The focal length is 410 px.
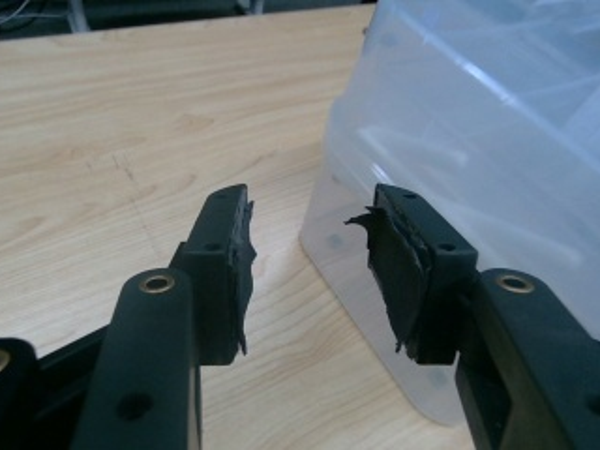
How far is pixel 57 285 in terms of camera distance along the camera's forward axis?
25.4 cm

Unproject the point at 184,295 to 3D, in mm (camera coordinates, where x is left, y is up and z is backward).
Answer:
(20, -12, -70)

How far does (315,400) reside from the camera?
0.803 ft

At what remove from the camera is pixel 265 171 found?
355 mm

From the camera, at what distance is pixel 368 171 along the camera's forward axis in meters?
0.22

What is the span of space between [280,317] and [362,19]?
0.48 metres

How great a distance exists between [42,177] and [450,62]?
11.62 inches

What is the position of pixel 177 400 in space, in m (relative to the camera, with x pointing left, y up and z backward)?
(0.016, -0.022, -0.050)

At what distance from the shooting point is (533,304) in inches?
2.74

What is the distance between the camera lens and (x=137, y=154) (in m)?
0.34

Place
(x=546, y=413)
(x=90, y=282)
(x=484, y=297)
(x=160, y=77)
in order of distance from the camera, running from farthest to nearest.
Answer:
(x=160, y=77)
(x=90, y=282)
(x=484, y=297)
(x=546, y=413)

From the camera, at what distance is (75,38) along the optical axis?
0.42 m

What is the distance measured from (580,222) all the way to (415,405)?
15.3 cm

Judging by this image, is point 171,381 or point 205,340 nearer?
point 171,381

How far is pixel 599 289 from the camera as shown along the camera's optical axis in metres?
0.16

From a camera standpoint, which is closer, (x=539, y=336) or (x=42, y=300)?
(x=539, y=336)

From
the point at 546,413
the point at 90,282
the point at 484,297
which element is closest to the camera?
the point at 546,413

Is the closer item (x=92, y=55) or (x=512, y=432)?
(x=512, y=432)

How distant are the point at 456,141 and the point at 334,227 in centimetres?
10.8

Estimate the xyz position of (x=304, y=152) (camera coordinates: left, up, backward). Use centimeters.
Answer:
(-0.4, 6.7, -38.0)

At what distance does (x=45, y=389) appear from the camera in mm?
62

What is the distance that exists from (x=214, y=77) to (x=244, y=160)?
127 mm

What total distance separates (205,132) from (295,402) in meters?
0.25
